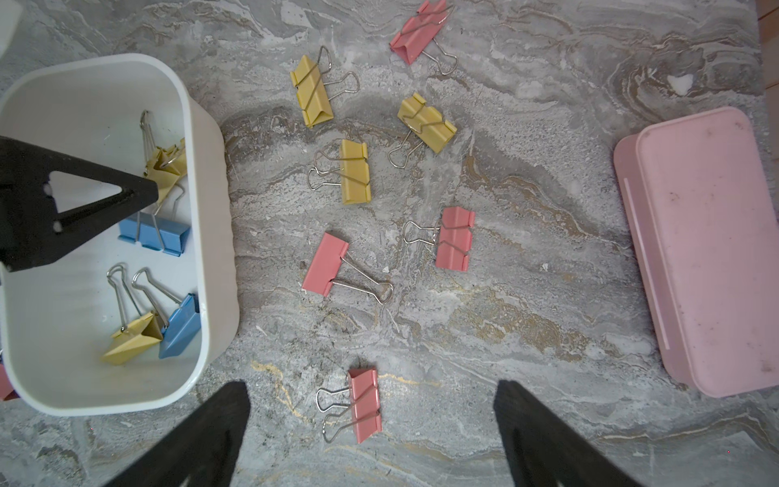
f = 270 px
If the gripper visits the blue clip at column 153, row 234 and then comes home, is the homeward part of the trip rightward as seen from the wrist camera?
yes
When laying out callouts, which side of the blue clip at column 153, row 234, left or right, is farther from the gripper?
left
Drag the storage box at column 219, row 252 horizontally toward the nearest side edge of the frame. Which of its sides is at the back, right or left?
right
